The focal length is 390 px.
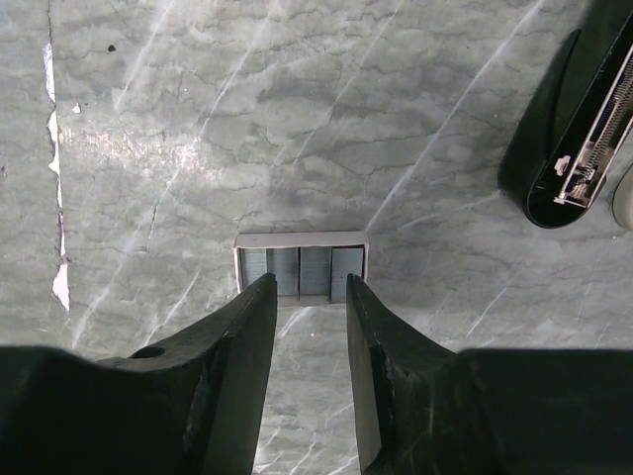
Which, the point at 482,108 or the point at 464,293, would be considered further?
the point at 464,293

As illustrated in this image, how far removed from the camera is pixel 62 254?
162 millimetres

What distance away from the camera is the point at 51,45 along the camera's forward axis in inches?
5.13

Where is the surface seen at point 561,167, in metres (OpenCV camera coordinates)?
(0.082, -0.023, 0.133)

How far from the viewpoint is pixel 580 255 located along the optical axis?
0.591 ft

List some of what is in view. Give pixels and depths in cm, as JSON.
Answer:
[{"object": "pale tray", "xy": [297, 238], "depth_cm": 16.1}]

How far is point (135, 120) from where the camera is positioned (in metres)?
0.142

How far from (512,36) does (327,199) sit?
9.0 cm

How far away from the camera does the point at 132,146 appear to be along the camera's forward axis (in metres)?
0.146

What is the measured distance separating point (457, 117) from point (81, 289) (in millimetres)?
174

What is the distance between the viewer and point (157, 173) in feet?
0.495

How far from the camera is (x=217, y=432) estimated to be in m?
0.075

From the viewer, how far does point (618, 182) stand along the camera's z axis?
166 millimetres

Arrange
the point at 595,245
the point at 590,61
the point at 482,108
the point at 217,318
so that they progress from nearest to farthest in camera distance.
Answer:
1. the point at 217,318
2. the point at 590,61
3. the point at 482,108
4. the point at 595,245

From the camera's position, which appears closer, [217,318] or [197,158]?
[217,318]

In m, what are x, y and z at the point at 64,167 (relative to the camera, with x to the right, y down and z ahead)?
(-0.099, -0.026, 0.147)
